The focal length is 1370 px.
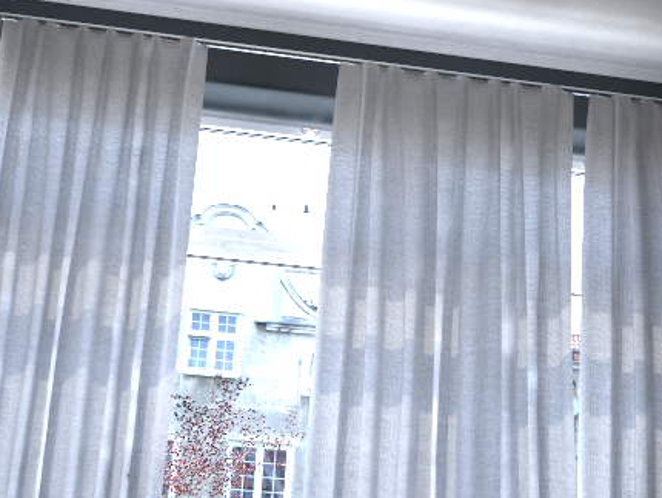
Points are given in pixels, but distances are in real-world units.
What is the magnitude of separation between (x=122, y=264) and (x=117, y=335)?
0.23 metres

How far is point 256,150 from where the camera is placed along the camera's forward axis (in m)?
4.98

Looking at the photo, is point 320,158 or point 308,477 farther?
point 320,158

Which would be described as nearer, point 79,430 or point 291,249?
point 79,430

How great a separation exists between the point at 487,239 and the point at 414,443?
735 mm

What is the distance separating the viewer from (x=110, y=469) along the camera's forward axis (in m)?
4.13

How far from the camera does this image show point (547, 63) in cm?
499

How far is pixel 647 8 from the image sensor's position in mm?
4635

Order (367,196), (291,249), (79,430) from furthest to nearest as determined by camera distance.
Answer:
(291,249) > (367,196) > (79,430)

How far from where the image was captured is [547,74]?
4.99 meters

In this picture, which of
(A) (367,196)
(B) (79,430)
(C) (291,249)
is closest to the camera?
(B) (79,430)

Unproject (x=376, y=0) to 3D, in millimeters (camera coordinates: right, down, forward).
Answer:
(159, -857, 4732)

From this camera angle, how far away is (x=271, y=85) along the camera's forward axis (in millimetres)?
4829

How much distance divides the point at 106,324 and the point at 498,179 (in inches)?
54.1

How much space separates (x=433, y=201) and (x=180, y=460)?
3.90ft

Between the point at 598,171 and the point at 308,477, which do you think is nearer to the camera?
the point at 308,477

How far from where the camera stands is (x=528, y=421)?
4406 mm

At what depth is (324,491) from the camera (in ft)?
13.9

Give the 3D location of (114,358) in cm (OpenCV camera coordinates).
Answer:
(-66, 34, 428)

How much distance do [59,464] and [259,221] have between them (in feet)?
3.93

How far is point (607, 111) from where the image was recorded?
4.78m

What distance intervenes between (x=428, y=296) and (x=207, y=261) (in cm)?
85

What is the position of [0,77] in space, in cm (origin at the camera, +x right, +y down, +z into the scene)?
(-106, -55, 452)
